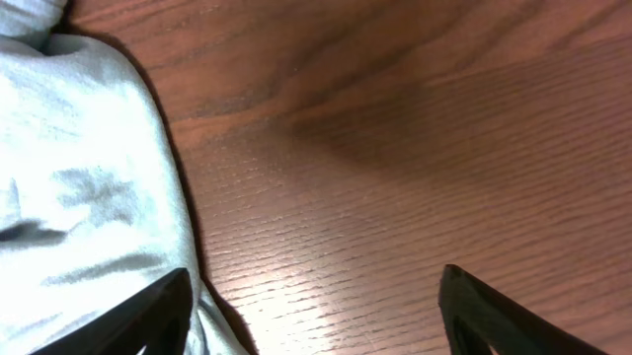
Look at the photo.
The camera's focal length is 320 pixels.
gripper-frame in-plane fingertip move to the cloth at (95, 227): 0.122 meters to the left; 0.029 meters down
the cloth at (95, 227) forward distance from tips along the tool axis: 0.077 meters
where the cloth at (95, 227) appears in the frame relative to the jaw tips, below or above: above
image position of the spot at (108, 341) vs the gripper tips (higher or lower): lower
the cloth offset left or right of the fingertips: 0.122 meters to the left
